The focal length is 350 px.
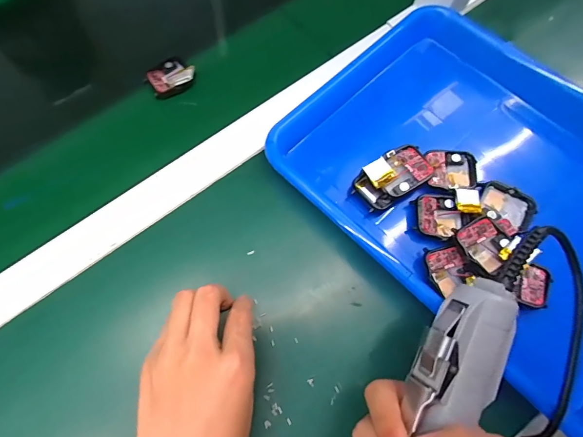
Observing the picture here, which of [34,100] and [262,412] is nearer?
[262,412]

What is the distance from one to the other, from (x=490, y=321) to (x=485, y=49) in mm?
290

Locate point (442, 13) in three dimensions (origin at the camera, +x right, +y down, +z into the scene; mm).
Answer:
(144, -200, 373)

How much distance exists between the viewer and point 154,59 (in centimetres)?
71.1

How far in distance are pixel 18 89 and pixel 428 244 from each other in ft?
2.560

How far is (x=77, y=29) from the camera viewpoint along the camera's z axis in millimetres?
668

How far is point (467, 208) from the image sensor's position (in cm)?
31.1

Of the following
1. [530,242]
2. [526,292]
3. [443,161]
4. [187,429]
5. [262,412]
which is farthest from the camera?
[443,161]

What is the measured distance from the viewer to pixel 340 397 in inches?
10.48

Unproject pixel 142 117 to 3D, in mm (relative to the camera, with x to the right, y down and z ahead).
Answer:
(-187, -124, 420)

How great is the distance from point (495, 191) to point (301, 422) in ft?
0.825

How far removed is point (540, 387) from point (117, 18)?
826 millimetres

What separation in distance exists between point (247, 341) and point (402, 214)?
18.6 centimetres

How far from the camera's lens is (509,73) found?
371 millimetres

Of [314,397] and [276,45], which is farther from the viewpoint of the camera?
[276,45]

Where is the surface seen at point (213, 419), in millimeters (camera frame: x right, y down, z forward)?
(-43, 108, 184)

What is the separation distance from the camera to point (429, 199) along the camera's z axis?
0.315 meters

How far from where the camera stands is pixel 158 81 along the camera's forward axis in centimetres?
35.1

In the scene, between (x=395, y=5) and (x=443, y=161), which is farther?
(x=395, y=5)

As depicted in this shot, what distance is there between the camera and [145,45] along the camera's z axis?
695mm

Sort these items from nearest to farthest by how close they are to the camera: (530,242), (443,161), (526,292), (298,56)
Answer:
1. (530,242)
2. (526,292)
3. (443,161)
4. (298,56)

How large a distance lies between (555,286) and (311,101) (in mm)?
240

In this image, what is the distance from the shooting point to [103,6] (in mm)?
650
